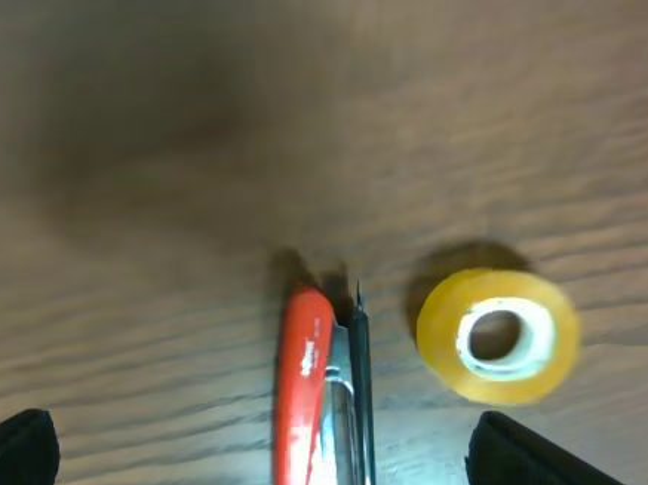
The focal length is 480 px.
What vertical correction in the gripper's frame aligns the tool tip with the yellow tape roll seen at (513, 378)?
46 mm down.

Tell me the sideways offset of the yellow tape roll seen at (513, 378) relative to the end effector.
98 mm right.

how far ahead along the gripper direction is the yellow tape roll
75 mm.

